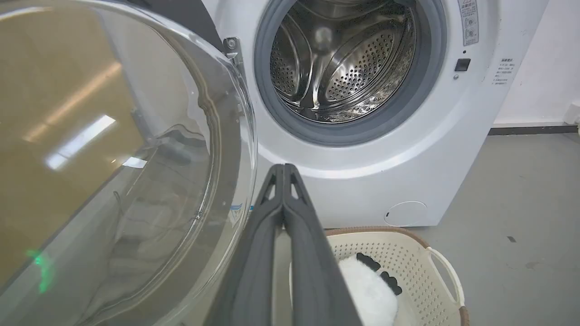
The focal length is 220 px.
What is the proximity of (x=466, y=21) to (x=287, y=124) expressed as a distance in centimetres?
35.5

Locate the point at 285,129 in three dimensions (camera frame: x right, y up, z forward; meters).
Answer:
(-0.004, 0.063, 0.479)

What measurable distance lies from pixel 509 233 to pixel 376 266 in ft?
1.63

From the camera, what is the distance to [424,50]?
1.267 feet

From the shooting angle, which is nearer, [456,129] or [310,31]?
[456,129]

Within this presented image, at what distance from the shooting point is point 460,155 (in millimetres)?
479

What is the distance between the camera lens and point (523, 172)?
31.88 inches

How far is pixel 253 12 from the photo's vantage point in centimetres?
35.3

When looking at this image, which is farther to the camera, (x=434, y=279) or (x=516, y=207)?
(x=516, y=207)

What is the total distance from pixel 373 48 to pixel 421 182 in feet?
1.44

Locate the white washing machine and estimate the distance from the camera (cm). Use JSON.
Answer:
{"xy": [385, 154], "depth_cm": 50.3}

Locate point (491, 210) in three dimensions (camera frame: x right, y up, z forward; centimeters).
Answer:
(66.5, -17.0, 69.1)

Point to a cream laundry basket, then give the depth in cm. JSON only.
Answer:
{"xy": [434, 258], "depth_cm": 46.0}

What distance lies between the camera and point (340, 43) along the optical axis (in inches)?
28.04

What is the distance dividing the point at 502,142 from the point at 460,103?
847 millimetres

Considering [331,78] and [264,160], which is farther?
[331,78]

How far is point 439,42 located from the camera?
36.1 cm

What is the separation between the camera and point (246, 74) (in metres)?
0.41

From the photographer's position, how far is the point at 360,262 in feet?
1.56
